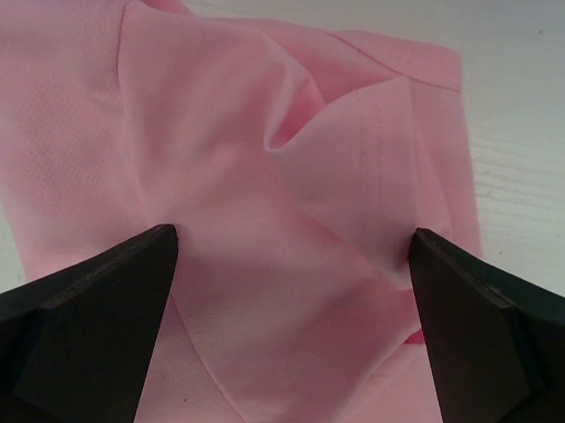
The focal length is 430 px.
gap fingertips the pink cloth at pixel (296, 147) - 3 centimeters
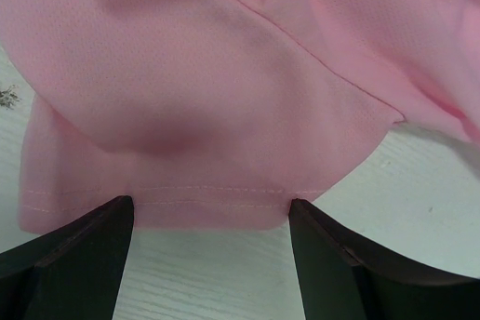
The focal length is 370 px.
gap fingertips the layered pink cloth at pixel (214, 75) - 5 centimeters
